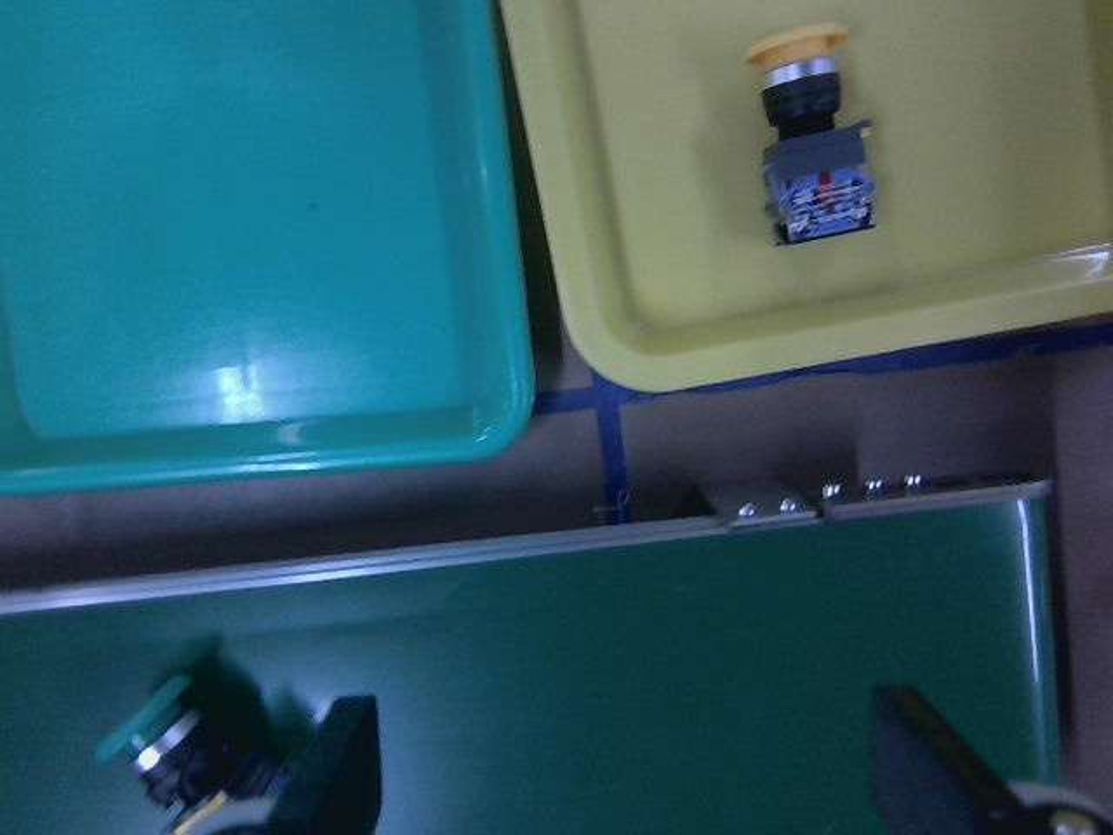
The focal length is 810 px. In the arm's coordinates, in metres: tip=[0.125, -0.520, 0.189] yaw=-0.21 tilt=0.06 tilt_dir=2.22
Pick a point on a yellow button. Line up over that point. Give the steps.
Yellow button: at (809, 148)
Going straight down, the gripper lands at: (611, 555)
Error right in the picture: about 0.077 m
Error up in the picture: about 0.144 m
Picture right, in the arm's axes = (cos(yaw), sin(yaw)) = (cos(-0.21), sin(-0.21)) = (0.978, -0.208)
Picture up, in the arm's axes = (-sin(yaw), cos(yaw)) = (0.208, 0.978)
Move = error right * picture right + error up * picture up = 0.077 * (0.978, -0.208) + 0.144 * (0.208, 0.978) = (0.105, 0.125) m
Target = tip + move = (0.125, -0.520) + (0.105, 0.125) = (0.230, -0.395) m
Distance to move = sqrt(0.105^2 + 0.125^2) = 0.163 m
Lined up before moving (within 0.02 m)? 0.163 >= 0.02, so no
